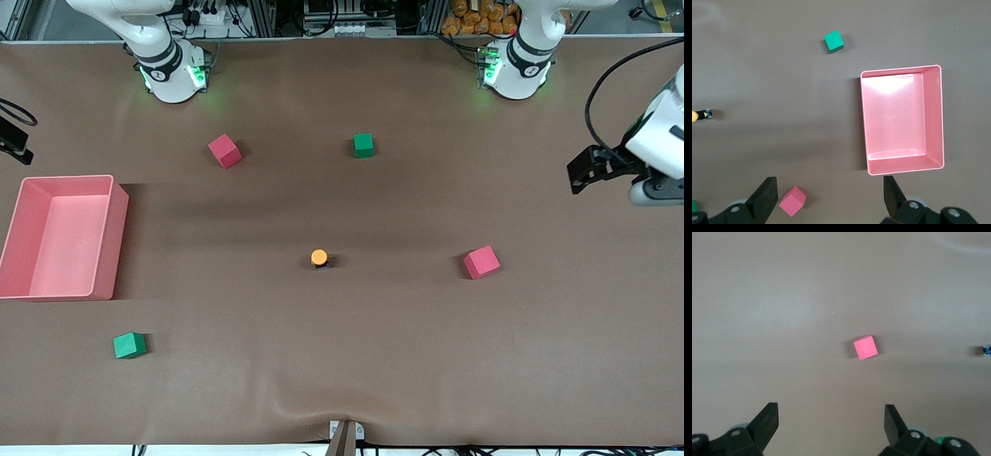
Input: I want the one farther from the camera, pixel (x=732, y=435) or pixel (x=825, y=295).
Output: Out of pixel (x=732, y=435) and pixel (x=825, y=295), the one further from the camera is pixel (x=825, y=295).
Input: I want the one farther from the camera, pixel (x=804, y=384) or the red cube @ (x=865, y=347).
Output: Out of pixel (x=804, y=384) and the red cube @ (x=865, y=347), the one further from the camera is pixel (x=804, y=384).
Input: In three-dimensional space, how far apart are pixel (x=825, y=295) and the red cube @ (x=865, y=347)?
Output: The estimated distance from the red cube @ (x=865, y=347) to pixel (x=825, y=295) is 8.6 in.
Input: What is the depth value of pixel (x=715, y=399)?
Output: From the lens, pixel (x=715, y=399) is about 26.1 in away.
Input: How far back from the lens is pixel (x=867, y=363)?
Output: The z-distance from the camera to pixel (x=867, y=363) is 24.4 in.
